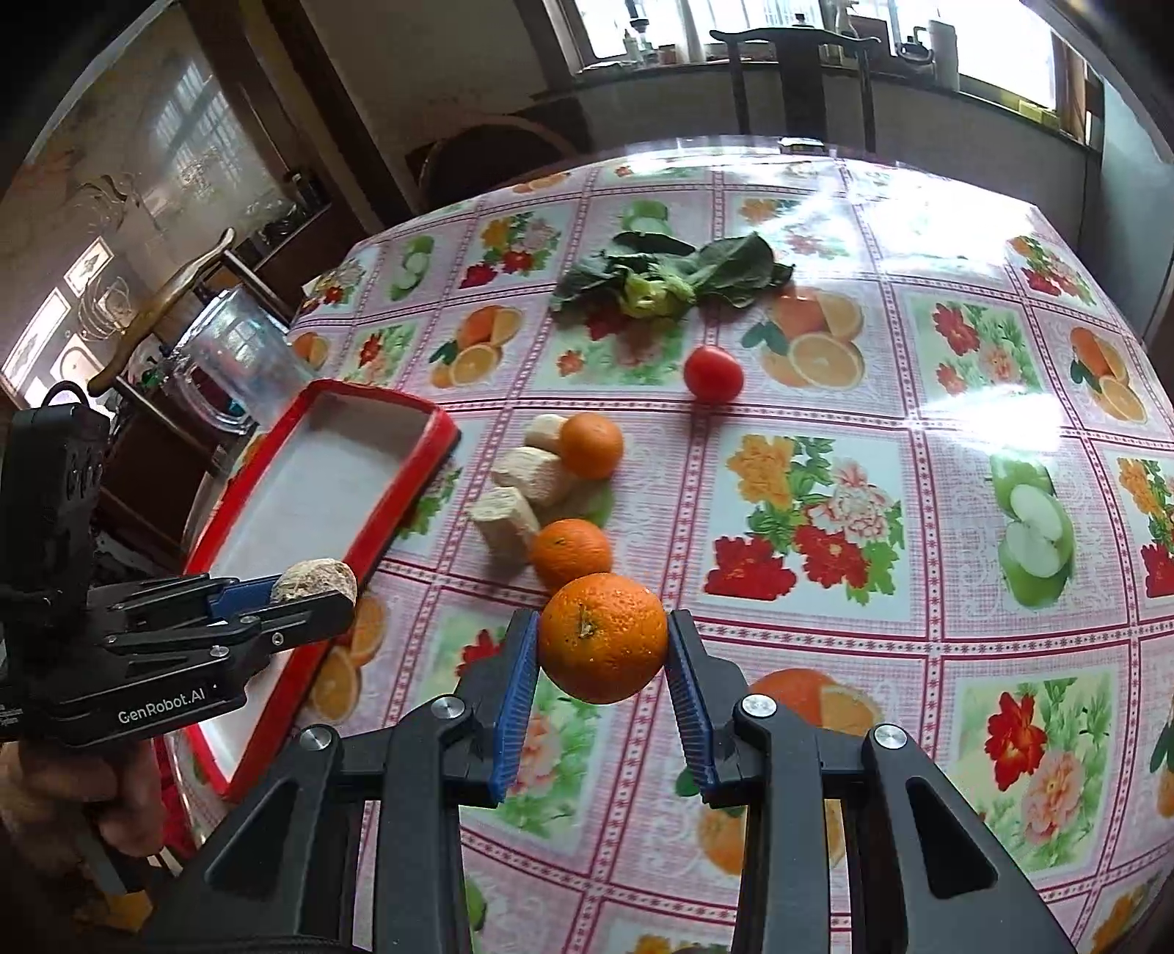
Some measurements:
Prompt: If you push the red-rimmed white tray at (332, 481) toward the centre of the photo, on which side of it are you, right or left?
Response: left

Prompt: Viewed upside down, would the orange at (601, 630) look higher in the photo than the tomato at (715, 379)?
Response: yes

Prompt: A list sorted from nearest to farthest from the camera puts the tomato at (715, 379) before the orange at (601, 630). Is that order correct or wrong?
Response: wrong

Prompt: Which fits the blank to make this false, closer to or farther from: 'the orange at (601, 630) is ___ the camera than the tomato at (715, 379)'?
Response: farther from

Prompt: If the image is split into two equal columns numbered 0 and 1 from the right, which holds the red-rimmed white tray at (332, 481), column 1 or column 0?
Response: column 1

